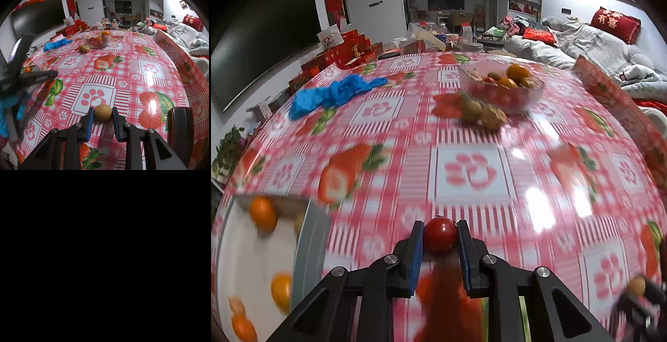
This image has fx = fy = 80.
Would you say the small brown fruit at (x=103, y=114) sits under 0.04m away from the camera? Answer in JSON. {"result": false}
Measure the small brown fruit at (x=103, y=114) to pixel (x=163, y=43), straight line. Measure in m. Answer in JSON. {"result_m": 0.457}
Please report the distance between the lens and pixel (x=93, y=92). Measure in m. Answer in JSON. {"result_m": 0.159}
